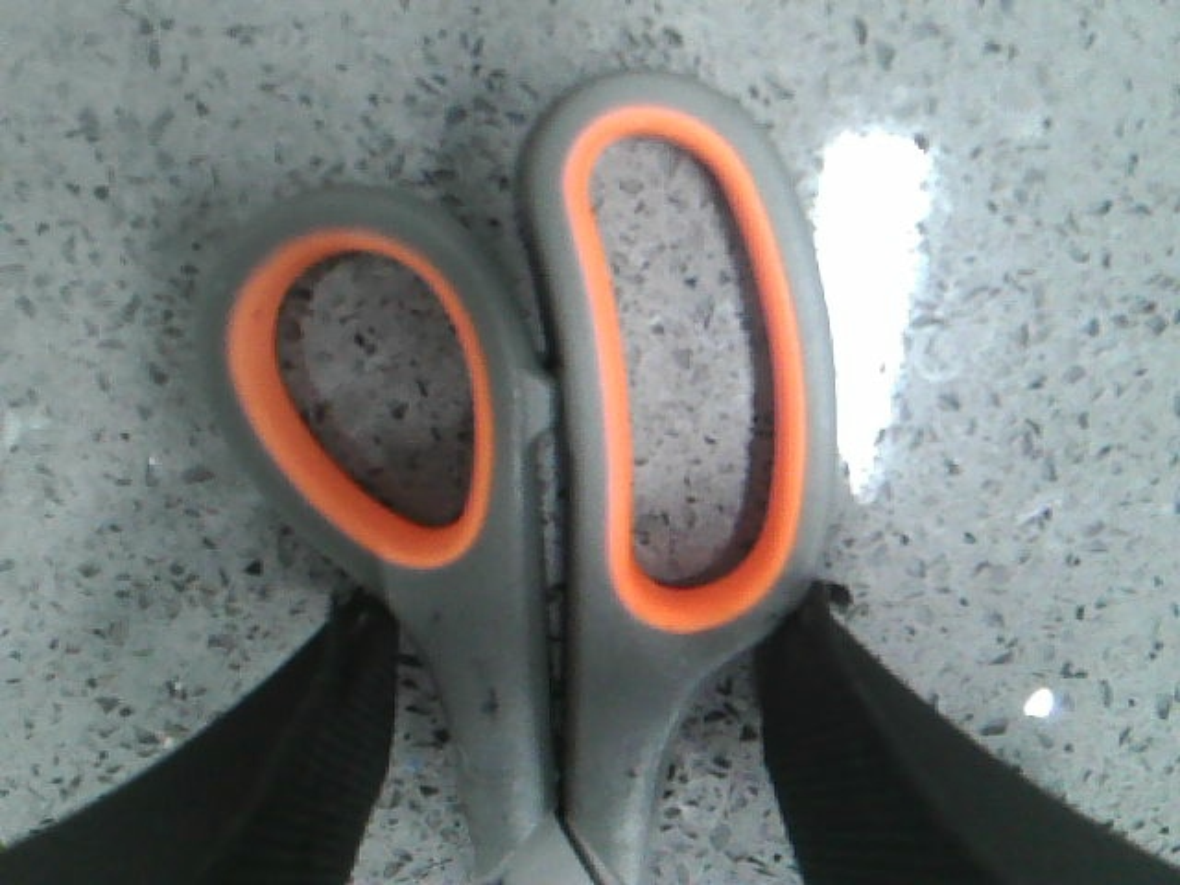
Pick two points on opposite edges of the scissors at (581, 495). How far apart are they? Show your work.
True size ≈ 6.3 cm
Edge pixels: (362, 582), (832, 396)
Size in the image = √((832 - 362)² + (582 - 396)²) = 505 px
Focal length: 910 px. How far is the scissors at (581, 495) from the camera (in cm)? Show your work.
Distance = focal length × true size / size in the image = 910 × 6.3 / 505 = 11.4 cm
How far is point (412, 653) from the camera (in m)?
0.125
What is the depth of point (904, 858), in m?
0.076
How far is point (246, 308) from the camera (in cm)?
11.2
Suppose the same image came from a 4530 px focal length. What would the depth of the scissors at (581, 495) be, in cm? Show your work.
Distance = focal length × true size / size in the image = 4530 × 6.3 / 505 = 56.5 cm
